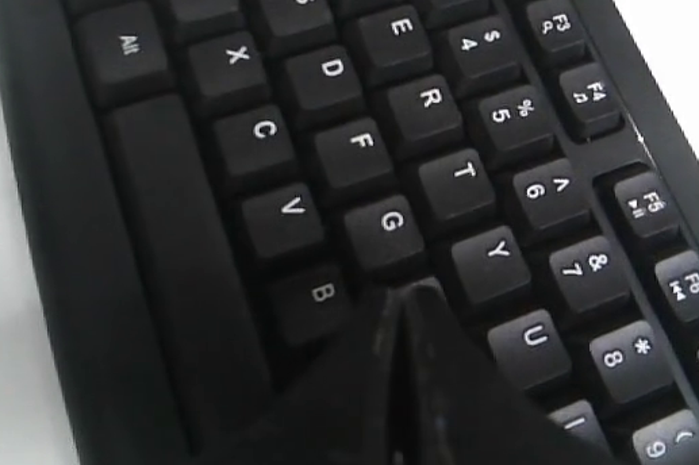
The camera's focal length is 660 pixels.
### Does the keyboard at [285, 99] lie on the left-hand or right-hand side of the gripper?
Should be left.

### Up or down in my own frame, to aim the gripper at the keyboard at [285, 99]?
You'd move up.

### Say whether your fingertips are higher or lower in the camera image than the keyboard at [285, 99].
The fingertips are lower in the camera image.

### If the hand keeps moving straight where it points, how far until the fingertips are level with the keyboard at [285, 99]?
4.6 centimeters or so.

